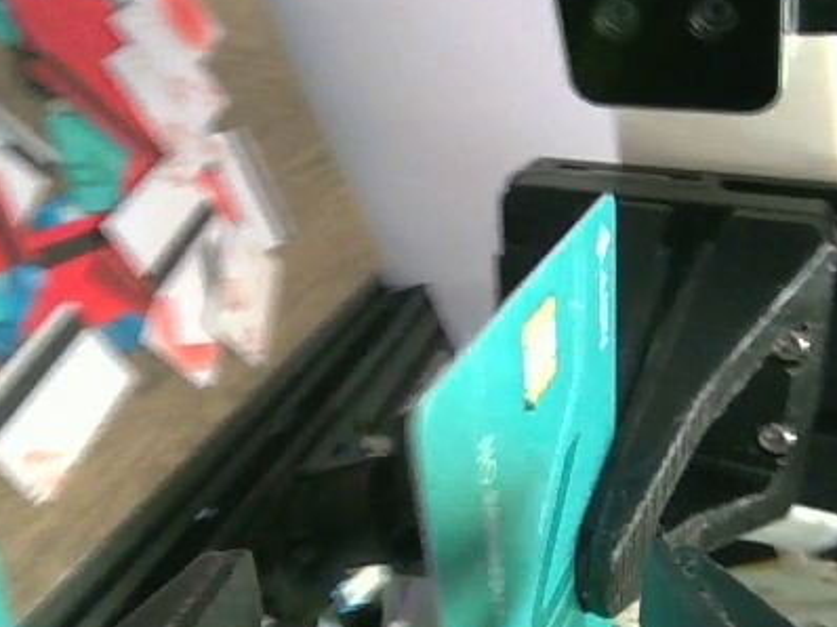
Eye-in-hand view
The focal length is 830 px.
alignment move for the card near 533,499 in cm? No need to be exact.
1 to the right; 1 up
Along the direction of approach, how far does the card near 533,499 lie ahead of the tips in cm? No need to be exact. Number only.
1
